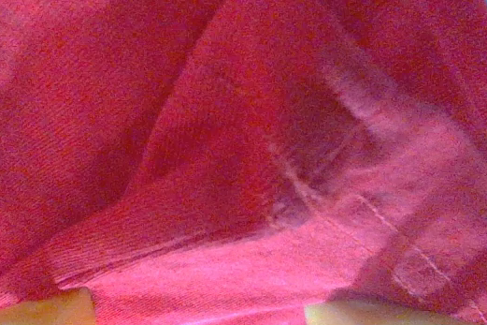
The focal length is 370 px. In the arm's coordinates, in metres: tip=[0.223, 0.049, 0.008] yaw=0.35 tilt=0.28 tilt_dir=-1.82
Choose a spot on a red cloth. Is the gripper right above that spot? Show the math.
Red cloth: at (223, 136)
Spot straight below the gripper: (205, 303)
Gap right in the picture ≈ 0.003 m
Gap up in the picture ≈ 0.045 m
Picture right, in the arm's axes = (cos(yaw), sin(yaw)) = (cos(0.35), sin(0.35)) = (0.939, 0.343)
Picture up, in the arm's axes = (-sin(yaw), cos(yaw)) = (-0.343, 0.939)
Move = gap right × picture right + gap up × picture up = 0.003 × (0.939, 0.343) + 0.045 × (-0.343, 0.939) = (-0.013, 0.043) m
Goal = tip + move = (0.223, 0.049) + (-0.013, 0.043) = (0.210, 0.092) m
Length of the move = √((-0.013)² + 0.043²) = 0.045 m
Lined up (within 0.02 m)? 0.045 ≥ 0.02, so no
